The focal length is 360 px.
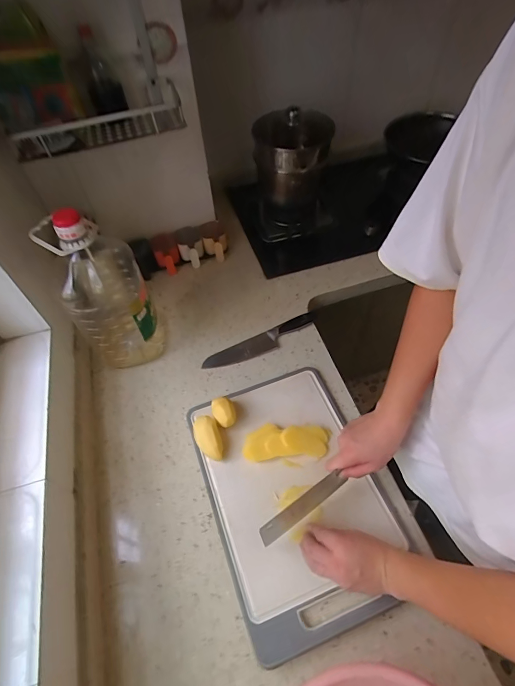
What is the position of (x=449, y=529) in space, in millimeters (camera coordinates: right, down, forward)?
(289, 280, 545)

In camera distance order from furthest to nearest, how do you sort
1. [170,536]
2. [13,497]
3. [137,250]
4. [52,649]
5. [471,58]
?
[471,58] > [137,250] > [170,536] > [13,497] > [52,649]

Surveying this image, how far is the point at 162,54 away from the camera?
68.4 cm

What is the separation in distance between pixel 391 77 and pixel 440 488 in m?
1.081

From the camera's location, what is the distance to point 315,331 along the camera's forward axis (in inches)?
32.99

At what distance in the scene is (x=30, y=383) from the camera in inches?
25.79

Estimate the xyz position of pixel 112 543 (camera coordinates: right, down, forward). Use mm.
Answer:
(-246, 340, 614)

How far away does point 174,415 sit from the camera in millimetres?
742

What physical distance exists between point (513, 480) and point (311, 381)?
0.457m

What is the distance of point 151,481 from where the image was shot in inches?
26.31

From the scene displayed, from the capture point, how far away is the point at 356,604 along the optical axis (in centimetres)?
54.0

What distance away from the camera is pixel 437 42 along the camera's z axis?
97.6 centimetres

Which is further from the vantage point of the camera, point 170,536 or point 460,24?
point 460,24

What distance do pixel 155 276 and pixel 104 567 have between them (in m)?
0.667

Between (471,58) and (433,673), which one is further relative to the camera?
(471,58)

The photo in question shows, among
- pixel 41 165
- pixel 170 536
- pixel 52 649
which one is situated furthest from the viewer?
pixel 41 165

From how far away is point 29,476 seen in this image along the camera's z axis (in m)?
0.542

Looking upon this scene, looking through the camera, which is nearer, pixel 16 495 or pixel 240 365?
pixel 16 495

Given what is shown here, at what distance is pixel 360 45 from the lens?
95.0cm

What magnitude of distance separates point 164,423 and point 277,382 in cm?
24.6

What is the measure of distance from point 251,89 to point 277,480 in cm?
98.1

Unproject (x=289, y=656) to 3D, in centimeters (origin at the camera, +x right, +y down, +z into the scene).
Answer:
(4.5, 43.3, 50.0)

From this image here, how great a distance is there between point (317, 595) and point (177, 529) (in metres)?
0.247
